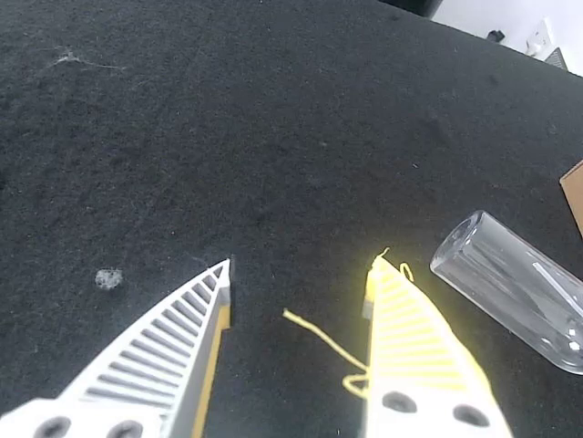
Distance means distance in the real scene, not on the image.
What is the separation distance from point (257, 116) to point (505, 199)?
0.177m

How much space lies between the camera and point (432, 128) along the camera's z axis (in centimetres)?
30.4

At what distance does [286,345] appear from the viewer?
193 millimetres

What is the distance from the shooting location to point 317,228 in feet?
0.770

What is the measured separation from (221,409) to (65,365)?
0.067 m

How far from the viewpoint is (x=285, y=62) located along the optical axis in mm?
308

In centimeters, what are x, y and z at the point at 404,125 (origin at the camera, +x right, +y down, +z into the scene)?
(9.1, -6.3, 29.9)

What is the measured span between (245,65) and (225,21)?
0.172ft

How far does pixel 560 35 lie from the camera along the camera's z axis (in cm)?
126.9

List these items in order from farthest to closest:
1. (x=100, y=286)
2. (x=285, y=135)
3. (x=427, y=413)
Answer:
(x=285, y=135) → (x=100, y=286) → (x=427, y=413)

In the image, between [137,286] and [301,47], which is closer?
[137,286]

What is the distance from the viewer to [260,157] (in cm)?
25.0

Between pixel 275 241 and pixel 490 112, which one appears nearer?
pixel 275 241

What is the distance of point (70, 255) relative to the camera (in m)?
0.192

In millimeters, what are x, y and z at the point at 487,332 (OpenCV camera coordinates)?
(112, 64, 223)

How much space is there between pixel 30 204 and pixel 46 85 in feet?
0.281

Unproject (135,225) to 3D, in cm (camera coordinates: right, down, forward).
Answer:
(-7.2, 0.6, 20.8)

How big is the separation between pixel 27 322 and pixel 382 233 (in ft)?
0.603

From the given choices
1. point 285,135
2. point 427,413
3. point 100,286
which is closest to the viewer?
point 427,413

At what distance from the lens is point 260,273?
0.209 m

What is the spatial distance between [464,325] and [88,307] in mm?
189

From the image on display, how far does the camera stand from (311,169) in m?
0.254

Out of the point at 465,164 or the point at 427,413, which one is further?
the point at 465,164
